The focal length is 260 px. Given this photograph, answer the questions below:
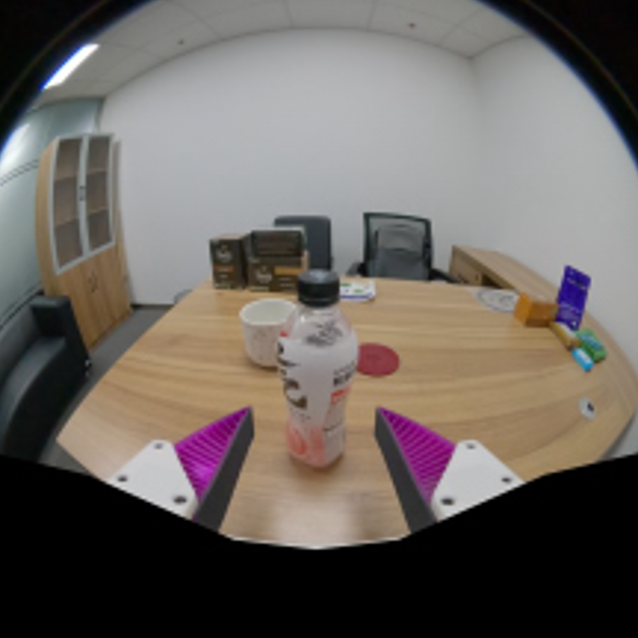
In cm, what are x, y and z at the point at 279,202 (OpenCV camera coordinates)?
(-28.5, -83.5, 170.7)

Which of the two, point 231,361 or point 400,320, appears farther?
point 400,320

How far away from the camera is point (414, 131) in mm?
1371

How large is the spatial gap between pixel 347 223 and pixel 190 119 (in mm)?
1563

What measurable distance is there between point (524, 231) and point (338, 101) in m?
1.530

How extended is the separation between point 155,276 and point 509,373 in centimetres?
255.1

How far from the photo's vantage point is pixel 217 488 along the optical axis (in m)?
0.080

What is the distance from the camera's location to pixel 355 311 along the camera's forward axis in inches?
23.54

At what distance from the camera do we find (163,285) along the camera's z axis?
6.772ft

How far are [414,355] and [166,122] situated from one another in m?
2.420

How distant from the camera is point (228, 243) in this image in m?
0.636

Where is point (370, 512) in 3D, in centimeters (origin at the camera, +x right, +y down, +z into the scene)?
(5.3, 19.7, 20.3)

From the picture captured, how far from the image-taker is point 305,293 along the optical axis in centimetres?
17.3

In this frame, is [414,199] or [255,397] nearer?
[255,397]

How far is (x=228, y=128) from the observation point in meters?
1.432

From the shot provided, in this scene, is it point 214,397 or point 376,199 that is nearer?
point 214,397

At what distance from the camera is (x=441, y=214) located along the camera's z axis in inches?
64.65

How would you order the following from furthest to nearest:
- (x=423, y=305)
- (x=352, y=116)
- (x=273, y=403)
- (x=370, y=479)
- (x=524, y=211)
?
(x=352, y=116) > (x=524, y=211) > (x=423, y=305) > (x=273, y=403) > (x=370, y=479)

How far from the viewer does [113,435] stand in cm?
24.4

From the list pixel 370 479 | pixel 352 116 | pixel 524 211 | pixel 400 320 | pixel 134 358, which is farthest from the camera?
pixel 352 116

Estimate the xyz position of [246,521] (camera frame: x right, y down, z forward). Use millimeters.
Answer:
(-71, 203, 189)

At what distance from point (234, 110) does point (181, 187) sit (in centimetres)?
74.9

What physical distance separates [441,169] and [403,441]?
197.2 centimetres
